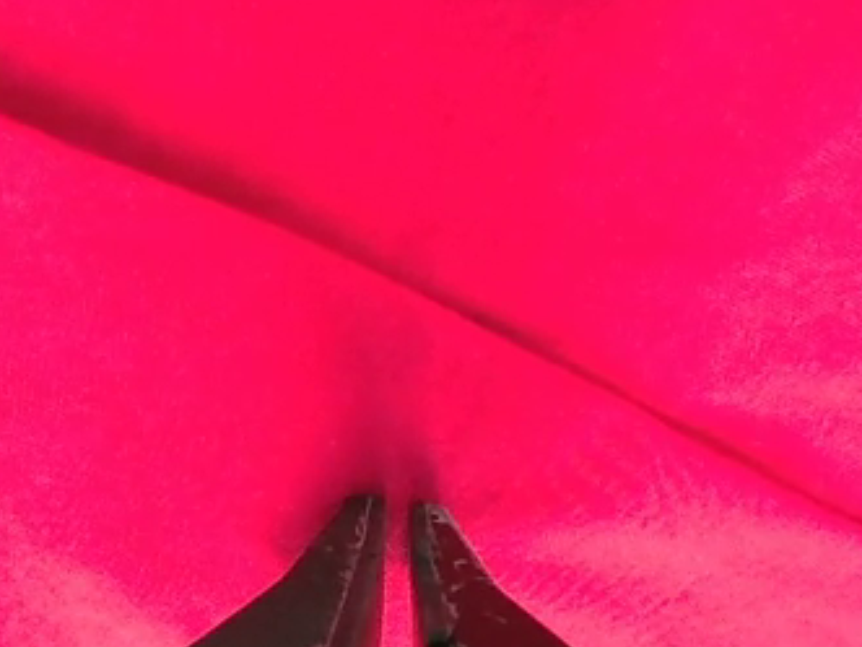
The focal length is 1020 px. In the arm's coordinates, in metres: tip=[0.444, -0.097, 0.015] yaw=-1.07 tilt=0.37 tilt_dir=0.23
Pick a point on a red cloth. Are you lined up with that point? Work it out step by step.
Red cloth: at (543, 157)
Where the gripper would land: (388, 525)
Error right in the picture ≈ 0.019 m
Error up in the picture ≈ 0.055 m
Picture right, in the arm's axes = (cos(yaw), sin(yaw)) = (cos(-1.07), sin(-1.07)) = (0.480, -0.877)
Picture up, in the arm's axes = (-sin(yaw), cos(yaw)) = (0.877, 0.480)
Move = error right × picture right + error up × picture up = 0.019 × (0.480, -0.877) + 0.055 × (0.877, 0.480) = (0.057, 0.010) m
Goal = tip + move = (0.444, -0.097) + (0.057, 0.010) = (0.501, -0.087) m
Length of the move = √(0.057² + 0.010²) = 0.058 m
Lined up (within 0.02 m)? 0.058 ≥ 0.02, so no
